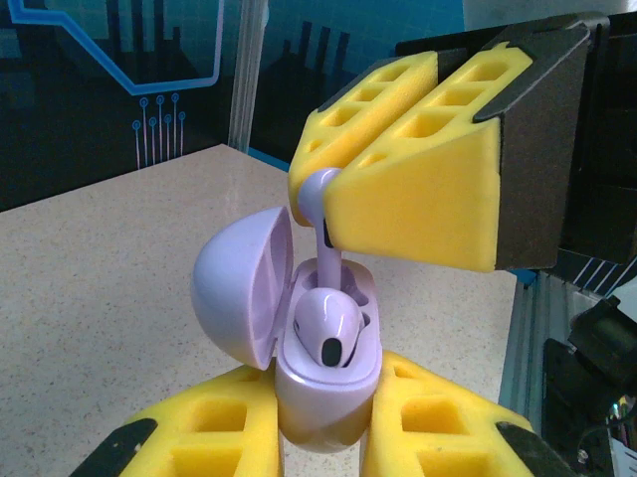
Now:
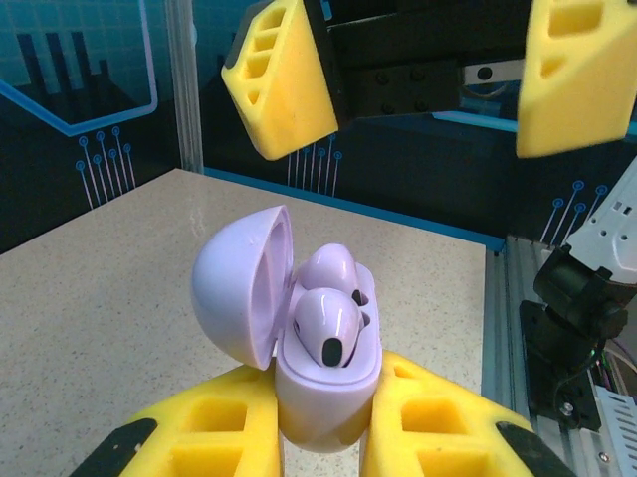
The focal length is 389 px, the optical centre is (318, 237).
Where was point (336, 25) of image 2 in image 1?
moved
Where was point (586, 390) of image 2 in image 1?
[603, 441]
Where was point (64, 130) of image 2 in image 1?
[128, 89]
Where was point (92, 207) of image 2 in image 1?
[139, 167]
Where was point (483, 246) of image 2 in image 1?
[514, 277]
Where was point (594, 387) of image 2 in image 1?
[611, 439]
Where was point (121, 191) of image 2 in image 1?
[169, 156]
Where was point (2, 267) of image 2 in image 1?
[50, 209]
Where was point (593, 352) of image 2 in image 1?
[616, 405]
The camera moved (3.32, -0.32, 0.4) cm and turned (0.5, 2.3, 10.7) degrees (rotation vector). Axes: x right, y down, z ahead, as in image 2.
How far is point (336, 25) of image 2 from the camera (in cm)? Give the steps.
In image 1: it moved, so can't triangulate
Depth by eye: about 17.0 cm
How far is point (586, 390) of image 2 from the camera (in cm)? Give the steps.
In image 1: (603, 441)
Lens distortion: small
Corrected for the turn = (603, 441) rotated by (-0.5, -2.3, -10.7) degrees = (613, 386)
Parallax in x = 613 - 586 = 27 px
Pixels from centre = 613 - 318 = 295 px
Depth = (focal length * move right - pixels from centre * move ahead) / parallax = (389 * 3.32 - 295 * 0.4) / 27 = (1291.48 - 118) / 27 = 1173.48 / 27 = 43.5 cm
